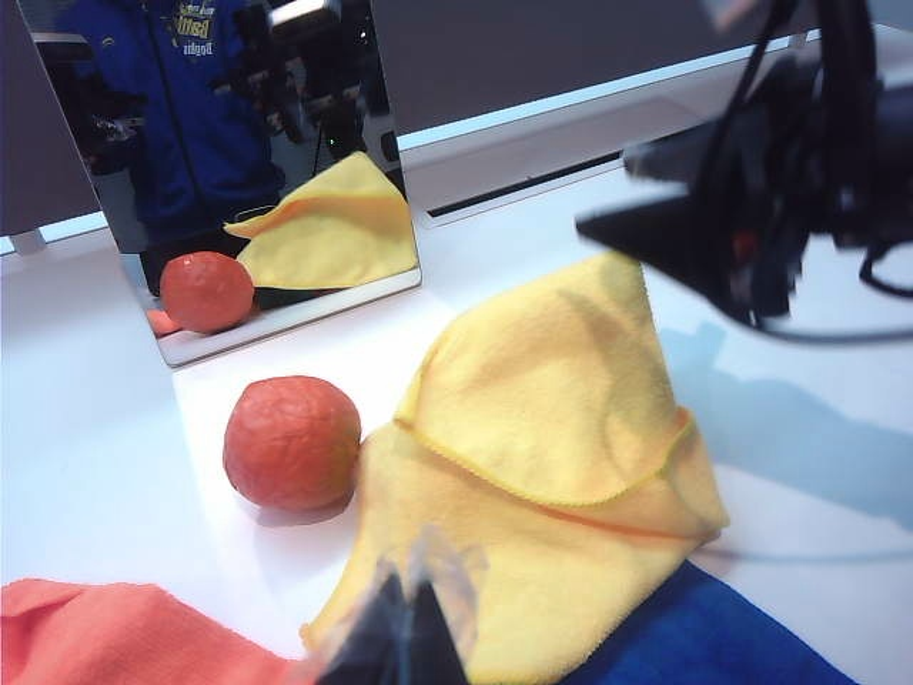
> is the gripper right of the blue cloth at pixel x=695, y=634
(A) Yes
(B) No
B
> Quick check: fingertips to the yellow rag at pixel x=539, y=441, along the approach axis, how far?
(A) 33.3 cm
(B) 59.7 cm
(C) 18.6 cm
C
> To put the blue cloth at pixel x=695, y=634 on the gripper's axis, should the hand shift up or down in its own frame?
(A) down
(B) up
A
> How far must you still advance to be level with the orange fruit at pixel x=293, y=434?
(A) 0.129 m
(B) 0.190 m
B
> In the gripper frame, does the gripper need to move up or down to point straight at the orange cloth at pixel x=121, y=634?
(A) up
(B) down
B
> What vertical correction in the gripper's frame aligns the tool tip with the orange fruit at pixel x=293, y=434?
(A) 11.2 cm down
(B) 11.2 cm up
A
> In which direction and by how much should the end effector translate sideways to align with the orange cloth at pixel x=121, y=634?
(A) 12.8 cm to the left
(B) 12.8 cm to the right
A
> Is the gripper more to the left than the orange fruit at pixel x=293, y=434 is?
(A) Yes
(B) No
B
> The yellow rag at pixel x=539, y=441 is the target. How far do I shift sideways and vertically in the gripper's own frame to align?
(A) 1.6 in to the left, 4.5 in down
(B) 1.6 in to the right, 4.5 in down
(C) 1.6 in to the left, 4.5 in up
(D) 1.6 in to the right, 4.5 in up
B
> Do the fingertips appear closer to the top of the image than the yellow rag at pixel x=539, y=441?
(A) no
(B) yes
A
